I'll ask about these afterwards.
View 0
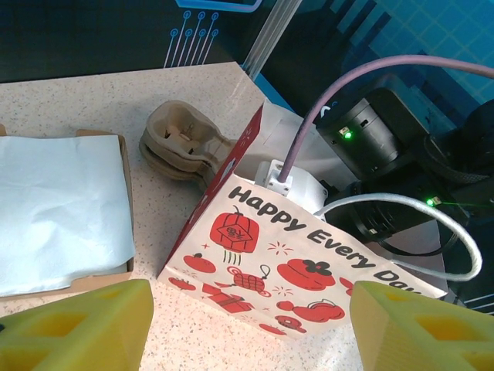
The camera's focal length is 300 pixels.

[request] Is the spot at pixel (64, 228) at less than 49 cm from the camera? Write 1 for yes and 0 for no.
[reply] 1
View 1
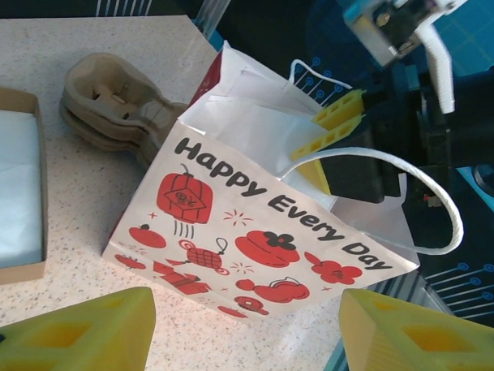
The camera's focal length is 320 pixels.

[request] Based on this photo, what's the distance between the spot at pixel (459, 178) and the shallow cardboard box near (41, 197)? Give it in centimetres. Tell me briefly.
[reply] Roughly 66.8 cm in a straight line.
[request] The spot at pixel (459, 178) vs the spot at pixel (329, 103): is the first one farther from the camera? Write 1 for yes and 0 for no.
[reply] 0
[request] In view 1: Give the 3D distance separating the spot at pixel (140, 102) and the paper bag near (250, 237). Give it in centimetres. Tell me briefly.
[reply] Approximately 27.7 cm.
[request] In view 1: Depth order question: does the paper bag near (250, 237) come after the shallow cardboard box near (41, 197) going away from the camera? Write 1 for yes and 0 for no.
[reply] 0
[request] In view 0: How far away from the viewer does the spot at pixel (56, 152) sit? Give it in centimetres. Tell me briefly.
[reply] About 40.8 cm from the camera.
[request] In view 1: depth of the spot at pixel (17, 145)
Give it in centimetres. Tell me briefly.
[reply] 35.3 cm, roughly.
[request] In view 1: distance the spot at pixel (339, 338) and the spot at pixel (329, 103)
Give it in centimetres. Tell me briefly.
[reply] About 45.9 cm apart.
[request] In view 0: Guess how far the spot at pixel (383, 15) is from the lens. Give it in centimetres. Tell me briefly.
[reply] About 60.4 cm.
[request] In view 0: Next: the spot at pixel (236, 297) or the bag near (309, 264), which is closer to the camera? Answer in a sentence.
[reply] The bag near (309, 264) is nearer the lens.
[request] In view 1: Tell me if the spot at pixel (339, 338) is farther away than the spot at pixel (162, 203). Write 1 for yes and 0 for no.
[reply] 1
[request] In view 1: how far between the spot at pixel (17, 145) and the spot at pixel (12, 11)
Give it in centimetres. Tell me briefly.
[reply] 26.2 cm
